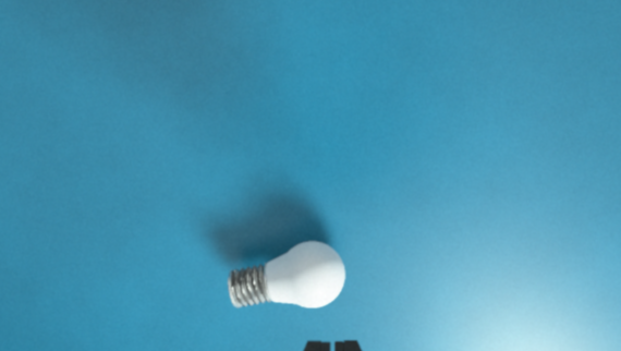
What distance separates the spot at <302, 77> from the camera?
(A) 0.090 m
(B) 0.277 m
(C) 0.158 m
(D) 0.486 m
C
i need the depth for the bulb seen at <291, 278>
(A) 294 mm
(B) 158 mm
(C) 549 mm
B
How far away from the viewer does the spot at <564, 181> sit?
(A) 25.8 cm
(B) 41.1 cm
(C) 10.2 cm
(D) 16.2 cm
D
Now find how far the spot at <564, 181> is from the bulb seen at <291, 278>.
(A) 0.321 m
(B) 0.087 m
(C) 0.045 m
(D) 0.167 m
B
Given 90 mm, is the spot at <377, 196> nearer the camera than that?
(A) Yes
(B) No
B
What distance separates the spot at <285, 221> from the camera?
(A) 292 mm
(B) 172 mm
B
